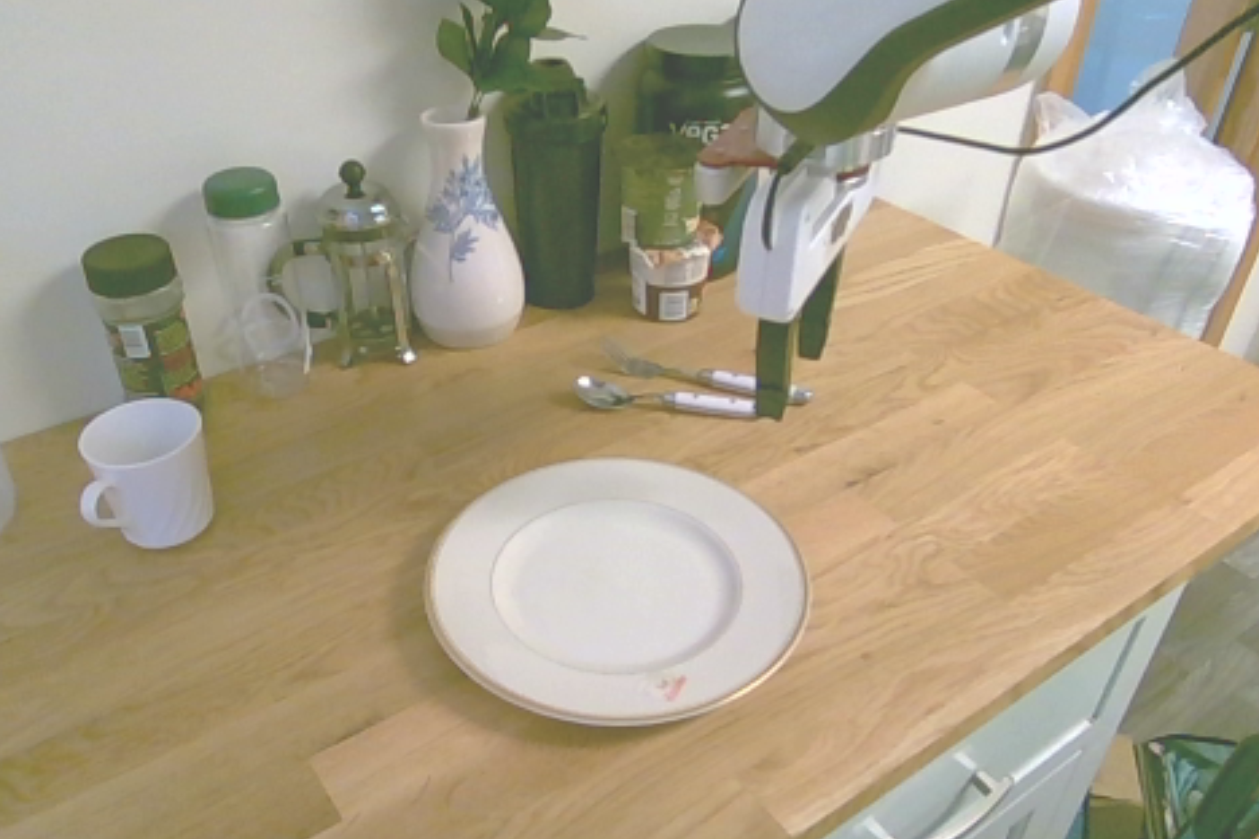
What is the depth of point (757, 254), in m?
0.617
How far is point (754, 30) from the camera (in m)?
0.498
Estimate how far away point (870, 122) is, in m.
0.498
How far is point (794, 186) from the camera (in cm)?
61.2
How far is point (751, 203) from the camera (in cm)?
61.1
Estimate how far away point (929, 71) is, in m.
0.486
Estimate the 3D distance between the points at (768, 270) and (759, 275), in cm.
0.6
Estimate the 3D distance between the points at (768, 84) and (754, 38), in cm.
2.2
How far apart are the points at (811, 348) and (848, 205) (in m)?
0.124
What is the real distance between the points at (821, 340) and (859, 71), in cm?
33.2
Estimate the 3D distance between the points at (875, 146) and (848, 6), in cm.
18.1
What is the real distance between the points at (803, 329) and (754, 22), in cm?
32.2
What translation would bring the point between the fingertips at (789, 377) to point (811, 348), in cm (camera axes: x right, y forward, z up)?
2.2, 2.5, 2.4
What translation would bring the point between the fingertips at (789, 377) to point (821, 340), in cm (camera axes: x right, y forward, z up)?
2.8, 1.7, 2.9
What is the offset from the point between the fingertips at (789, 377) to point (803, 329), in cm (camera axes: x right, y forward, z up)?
1.4, 1.9, 3.7
